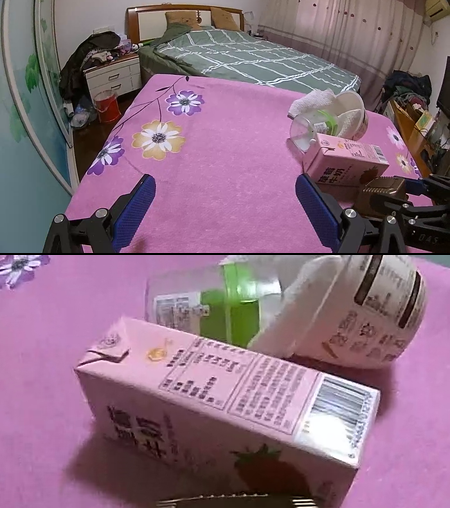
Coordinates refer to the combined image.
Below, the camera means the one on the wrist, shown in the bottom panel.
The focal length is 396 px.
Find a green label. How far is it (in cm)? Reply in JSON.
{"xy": [213, 303], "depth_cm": 19.1}
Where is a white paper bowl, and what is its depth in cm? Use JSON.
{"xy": [368, 303], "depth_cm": 16.9}
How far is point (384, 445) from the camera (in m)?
0.189
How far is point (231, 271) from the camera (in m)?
0.201
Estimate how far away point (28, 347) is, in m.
0.239
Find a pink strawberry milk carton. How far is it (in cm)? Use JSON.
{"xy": [227, 407], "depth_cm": 14.2}
